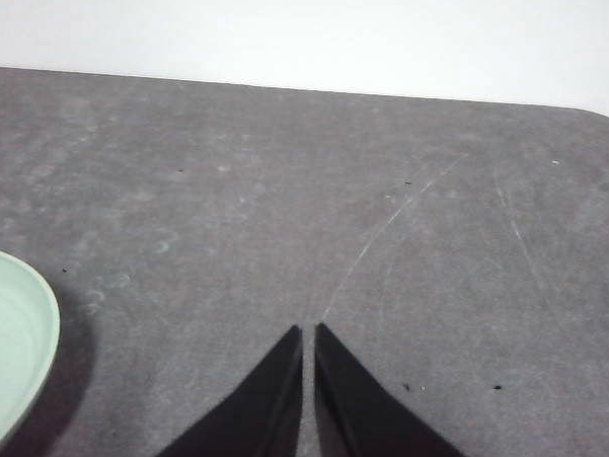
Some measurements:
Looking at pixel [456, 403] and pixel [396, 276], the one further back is pixel [396, 276].
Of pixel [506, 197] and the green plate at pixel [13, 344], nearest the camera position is the green plate at pixel [13, 344].
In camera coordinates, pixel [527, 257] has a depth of thirty-eight centimetres.
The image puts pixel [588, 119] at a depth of seventy centimetres.
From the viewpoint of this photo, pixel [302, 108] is sixty-three centimetres away.
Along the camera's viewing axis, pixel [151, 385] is twenty-four centimetres out.
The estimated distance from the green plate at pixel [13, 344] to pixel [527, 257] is thirty-seven centimetres.
